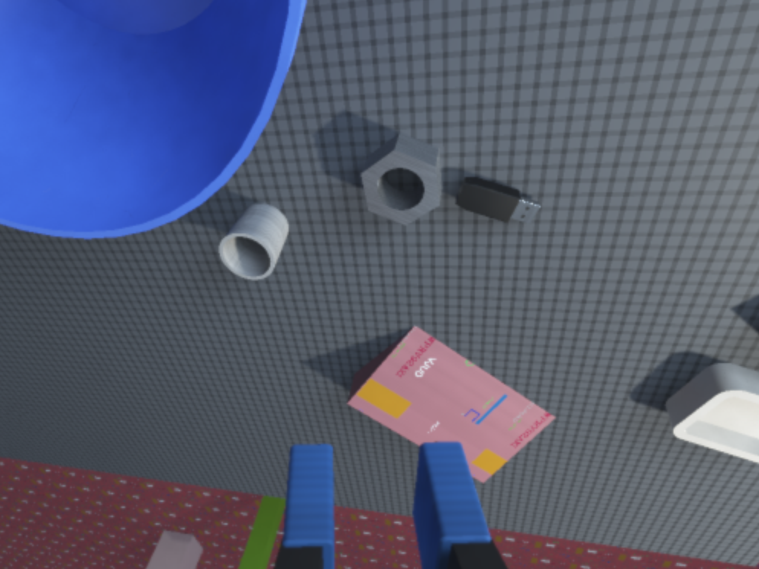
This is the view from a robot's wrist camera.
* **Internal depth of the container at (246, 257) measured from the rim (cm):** 3.2
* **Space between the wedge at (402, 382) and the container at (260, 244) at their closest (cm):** 10.9
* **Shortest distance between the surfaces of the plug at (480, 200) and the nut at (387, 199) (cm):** 0.9
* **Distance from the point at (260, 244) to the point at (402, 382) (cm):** 14.6
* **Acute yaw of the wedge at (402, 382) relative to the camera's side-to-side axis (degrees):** 36
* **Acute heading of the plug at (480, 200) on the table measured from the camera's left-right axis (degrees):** 15
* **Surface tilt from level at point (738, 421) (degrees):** 1
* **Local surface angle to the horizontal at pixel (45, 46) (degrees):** 56
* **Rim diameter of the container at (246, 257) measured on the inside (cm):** 3.0
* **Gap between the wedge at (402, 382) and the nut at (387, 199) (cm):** 9.7
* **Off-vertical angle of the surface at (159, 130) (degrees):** 27
